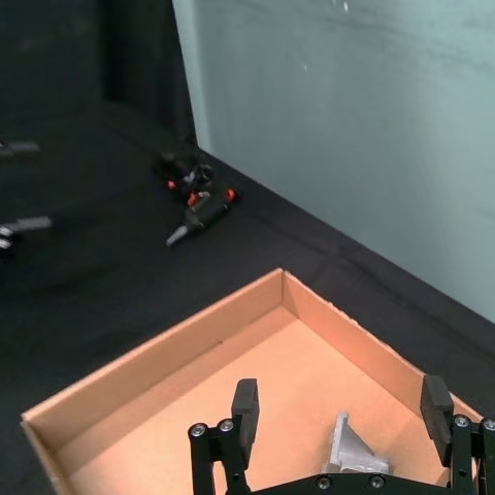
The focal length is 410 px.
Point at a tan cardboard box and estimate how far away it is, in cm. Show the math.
Pixel: (109, 435)
Opposite edges: (62, 390), (422, 373)
Span in the image = sqrt((422 - 62)^2 + (390 - 373)^2) = 360 px
True span: about 23.0 cm
Depth = focal length * true span / span in the image = 410 * 23.0 / 360 = 26.2 cm
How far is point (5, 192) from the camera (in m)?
0.466
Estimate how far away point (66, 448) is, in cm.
25.3
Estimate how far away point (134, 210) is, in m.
0.460
